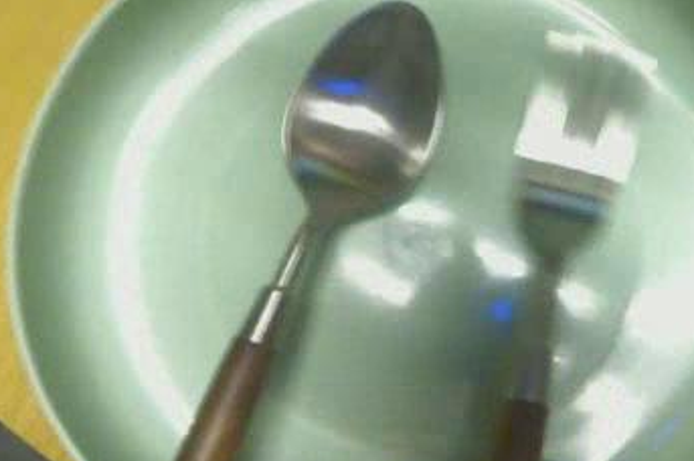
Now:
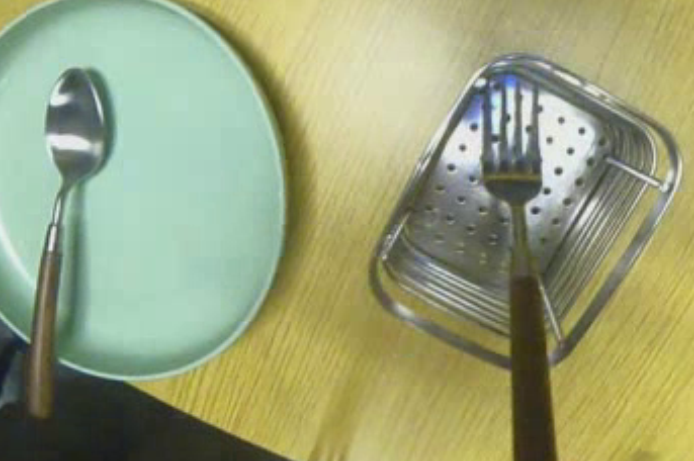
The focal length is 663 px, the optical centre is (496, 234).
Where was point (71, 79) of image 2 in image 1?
[375, 15]
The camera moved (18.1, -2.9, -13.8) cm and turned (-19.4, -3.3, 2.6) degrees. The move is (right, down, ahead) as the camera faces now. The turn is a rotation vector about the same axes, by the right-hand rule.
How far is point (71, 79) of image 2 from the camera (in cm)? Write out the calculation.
In image 1: (375, 15)
Lens distortion: too large to triangulate
Estimated depth ≈ 27.2 cm
